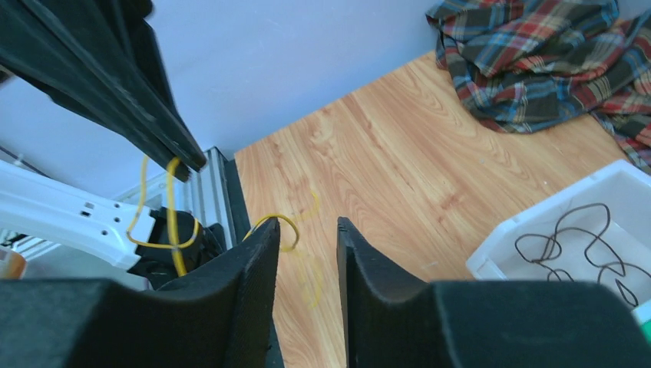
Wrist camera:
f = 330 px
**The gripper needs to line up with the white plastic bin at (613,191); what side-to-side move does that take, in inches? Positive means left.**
-12.1

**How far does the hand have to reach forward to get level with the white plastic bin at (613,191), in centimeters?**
13.2

